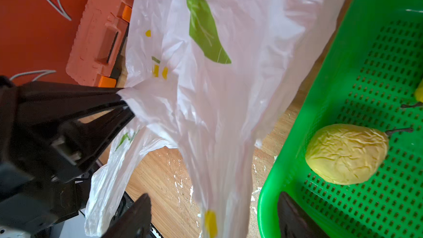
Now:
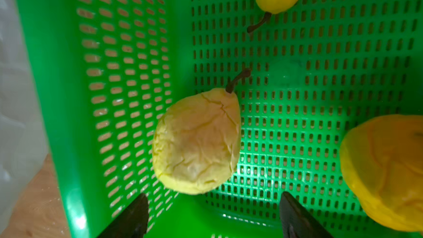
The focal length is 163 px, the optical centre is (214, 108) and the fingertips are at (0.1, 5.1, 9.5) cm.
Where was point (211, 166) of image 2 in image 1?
[365, 167]
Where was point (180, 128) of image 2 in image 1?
[354, 139]
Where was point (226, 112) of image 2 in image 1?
[383, 144]
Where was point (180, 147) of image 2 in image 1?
[351, 148]
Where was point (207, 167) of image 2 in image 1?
[363, 167]
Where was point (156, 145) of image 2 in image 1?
[327, 140]
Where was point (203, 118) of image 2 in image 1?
[370, 141]
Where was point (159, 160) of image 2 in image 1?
[326, 149]
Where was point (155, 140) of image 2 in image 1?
[327, 137]
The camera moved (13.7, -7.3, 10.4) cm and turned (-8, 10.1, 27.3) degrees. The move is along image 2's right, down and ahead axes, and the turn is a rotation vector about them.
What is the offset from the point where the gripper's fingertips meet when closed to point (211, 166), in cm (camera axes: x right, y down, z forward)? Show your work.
In image 1: (365, 167)
Lens distortion: small
Without the rotation = (365, 167) rotated by (8, -10.1, -27.3) degrees = (322, 79)
Shift in x = 322 − 211 = 111 px
Pixels from centre = 322 − 214 = 108 px
Depth = (focal length × move right − pixels from centre × move ahead) ÷ shift = (163 × 13.7 − 108 × 10.4) ÷ 111 = (2233.1 − 1123.2) ÷ 111 = 1109.9 ÷ 111 = 10.0 cm
Right of the camera ≈ -0.2 cm
Down from the camera ≈ 3.3 cm
From the fingertips = (right, down, depth) − fingertips = (-0.2, 3.3, 10.0) − (0.1, 5.1, 9.5) = (-0.3, -1.8, 0.5) cm
Between the fingers? maybe
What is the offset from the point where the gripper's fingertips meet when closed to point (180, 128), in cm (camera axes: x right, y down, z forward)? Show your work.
In image 1: (354, 139)
Lens distortion: small
Without the rotation = (354, 139) rotated by (8, -10.1, -27.3) degrees = (306, 61)
Shift in x = 306 − 180 = 126 px
Pixels from centre = 306 − 214 = 92 px
Depth = (focal length × move right − pixels from centre × move ahead) ÷ shift = (163 × 13.7 − 92 × 10.4) ÷ 126 = (2233.1 − 956.8) ÷ 126 = 1276.3 ÷ 126 = 10.1 cm
Right of the camera ≈ -2.2 cm
Down from the camera ≈ 1.1 cm
From the fingertips = (right, down, depth) − fingertips = (-2.2, 1.1, 10.1) − (0.1, 5.1, 9.5) = (-2.3, -4.0, 0.6) cm
Between the fingers? no
